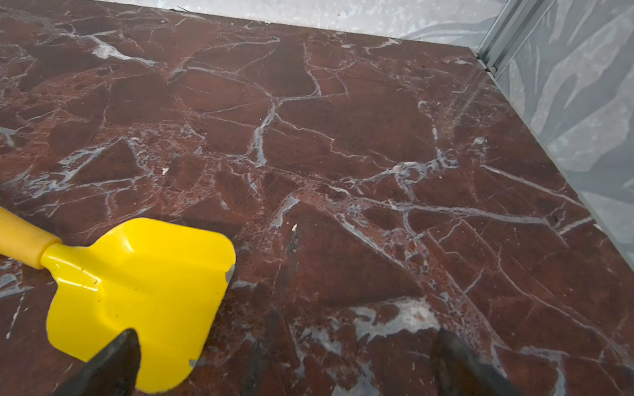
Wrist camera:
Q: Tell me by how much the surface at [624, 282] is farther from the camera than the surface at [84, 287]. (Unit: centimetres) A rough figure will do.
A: 9 cm
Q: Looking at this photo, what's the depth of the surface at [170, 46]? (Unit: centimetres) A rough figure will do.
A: 28 cm
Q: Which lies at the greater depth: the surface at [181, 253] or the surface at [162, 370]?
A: The surface at [181, 253]
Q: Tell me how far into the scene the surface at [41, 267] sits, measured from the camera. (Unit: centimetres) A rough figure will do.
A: 14 cm
